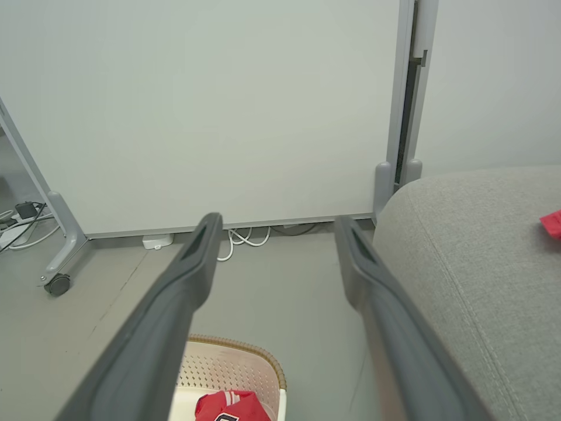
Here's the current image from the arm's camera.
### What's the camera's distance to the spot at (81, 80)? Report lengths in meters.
0.651

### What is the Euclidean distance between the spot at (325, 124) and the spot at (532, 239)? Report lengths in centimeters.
49.7

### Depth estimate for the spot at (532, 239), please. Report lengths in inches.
11.6

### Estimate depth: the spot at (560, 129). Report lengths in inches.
26.4

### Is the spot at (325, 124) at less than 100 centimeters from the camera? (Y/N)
Y

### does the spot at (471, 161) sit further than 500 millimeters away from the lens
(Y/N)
Y

